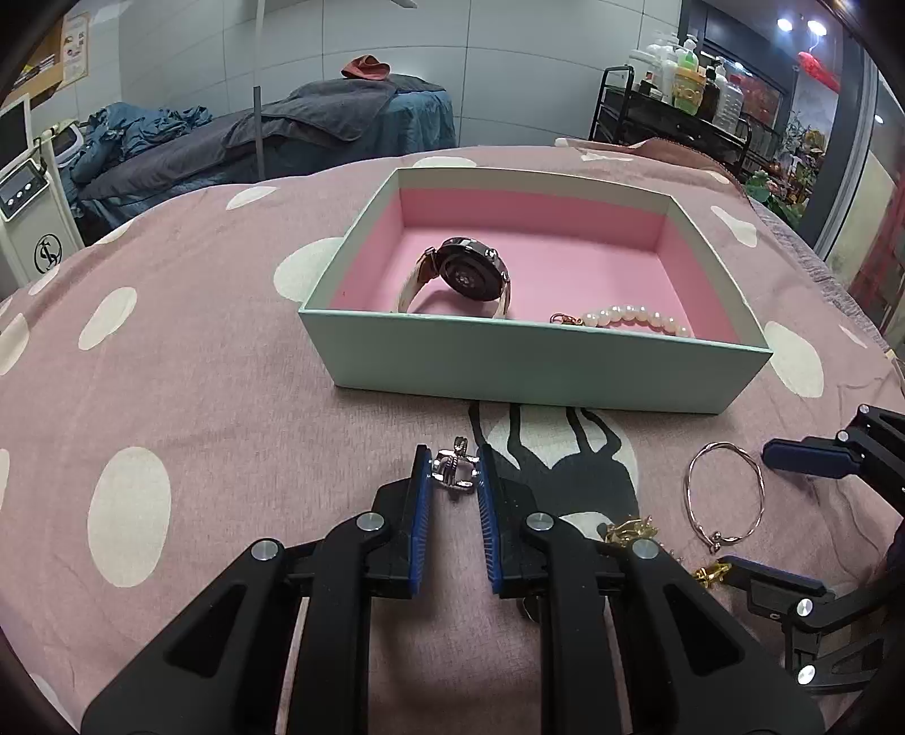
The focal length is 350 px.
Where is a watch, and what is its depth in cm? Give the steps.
Pixel: (473, 269)
Edges: (410, 273), (510, 279)
Size in pixels = sqrt((510 - 410)^2 + (279 - 273)^2) = 100 px
Physical size: about 5.1 cm
Depth = focal length * physical size / size in pixels = 350 * 5.1 / 100 = 17.8 cm
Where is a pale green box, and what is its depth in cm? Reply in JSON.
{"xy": [397, 353], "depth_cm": 13.3}
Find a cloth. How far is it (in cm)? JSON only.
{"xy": [174, 417], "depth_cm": 13.1}
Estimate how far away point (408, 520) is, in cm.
8.2
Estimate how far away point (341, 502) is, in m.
0.119
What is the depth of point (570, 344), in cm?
11.7
